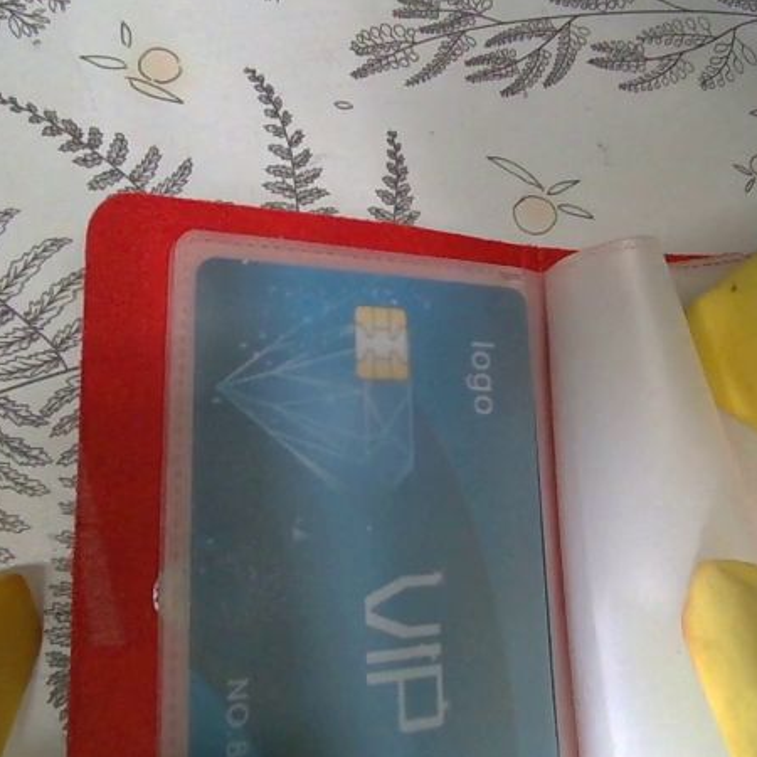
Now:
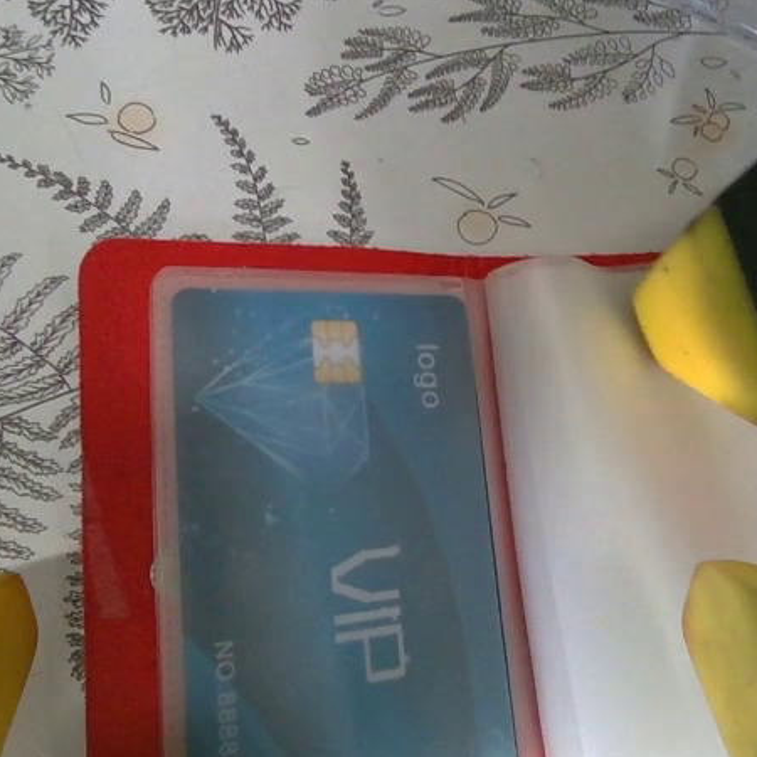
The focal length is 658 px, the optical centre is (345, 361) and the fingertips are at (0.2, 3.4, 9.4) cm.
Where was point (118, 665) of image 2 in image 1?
[109, 704]
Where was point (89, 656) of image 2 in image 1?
[75, 690]
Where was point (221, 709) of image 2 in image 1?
out of view
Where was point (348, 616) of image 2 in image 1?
[382, 653]
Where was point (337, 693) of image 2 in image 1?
[365, 745]
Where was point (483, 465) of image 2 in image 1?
[538, 486]
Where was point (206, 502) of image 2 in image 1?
[224, 510]
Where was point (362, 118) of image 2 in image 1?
[413, 84]
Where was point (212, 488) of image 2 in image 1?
[228, 494]
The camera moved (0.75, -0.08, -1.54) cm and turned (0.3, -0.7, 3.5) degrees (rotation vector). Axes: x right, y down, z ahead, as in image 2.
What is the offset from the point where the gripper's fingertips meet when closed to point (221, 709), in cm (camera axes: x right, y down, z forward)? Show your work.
Match in image 1: out of view, so can't triangulate
Depth ≈ 10.1 cm
Right of the camera = (x − centre x) × depth / focal length = (221 − 345) × 10.1 / 658 = -1.9 cm
Down from the camera = (y − centre y) × depth / focal length = (709 − 361) × 10.1 / 658 = 5.3 cm
From the fingertips = (right, down, depth) − fingertips = (-1.9, 5.3, 10.1) − (0.2, 3.4, 9.4) = (-2.1, 1.9, 0.7) cm
Between the fingers? no
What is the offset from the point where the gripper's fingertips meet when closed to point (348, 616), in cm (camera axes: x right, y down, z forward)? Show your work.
Match in image 1: (382, 653)
Lens distortion: small
Without the rotation = (382, 653) rotated by (-0.3, 0.7, -3.5) degrees = (408, 654)
Shift in x = 408 − 348 = 60 px
Pixels from centre = 408 − 345 = 63 px
Depth = (focal length × move right − pixels from centre × move ahead) / shift = (658 × 0.75 − 63 × (-1.54)) / 60 = (493.5 − (-97.02)) / 60 = 590.52 / 60 = 9.8 cm
Right of the camera = (x − centre x) × depth / focal length = (348 − 345) × 9.8 / 658 = 0.0 cm
Down from the camera = (y − centre y) × depth / focal length = (616 − 361) × 9.8 / 658 = 3.8 cm
From the fingertips = (right, down, depth) − fingertips = (0.0, 3.8, 9.8) − (0.2, 3.4, 9.4) = (-0.2, 0.4, 0.4) cm
Between the fingers? yes
